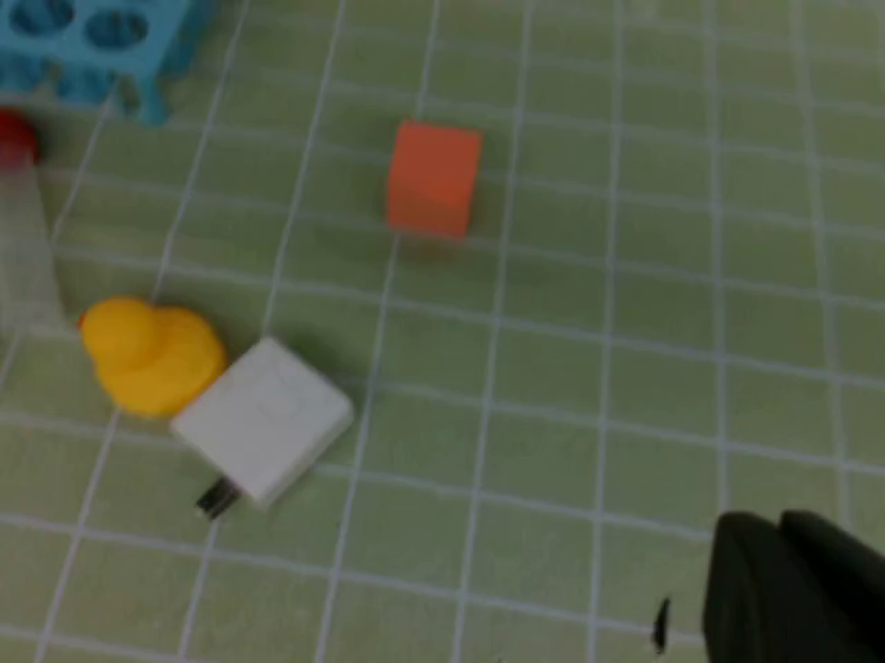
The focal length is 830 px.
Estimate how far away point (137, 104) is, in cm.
42.2
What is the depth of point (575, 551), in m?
0.337
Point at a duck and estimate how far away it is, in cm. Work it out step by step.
Position in the image: (158, 355)
Endpoints: (110, 298), (192, 401)
Size in pixels = √((192 - 110)² + (401 - 298)²) = 132 px
True size ≈ 5.1 cm
Depth = focal length · true size / size in pixels = 830 · 5.1 / 132 = 32.1 cm
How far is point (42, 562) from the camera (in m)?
0.322
